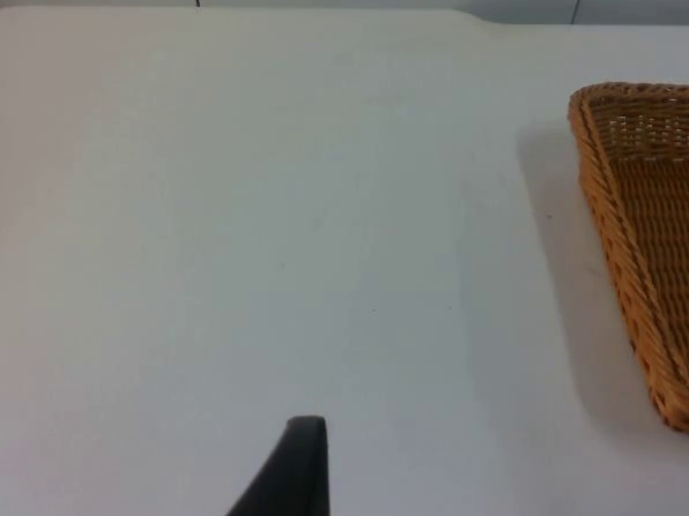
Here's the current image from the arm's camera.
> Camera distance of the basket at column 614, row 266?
about 0.48 m
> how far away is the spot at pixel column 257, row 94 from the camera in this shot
about 0.66 m
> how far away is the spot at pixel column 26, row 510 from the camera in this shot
about 0.39 m
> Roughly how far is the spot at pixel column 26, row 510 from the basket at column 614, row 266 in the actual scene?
about 0.39 m
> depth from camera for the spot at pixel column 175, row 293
about 0.50 m
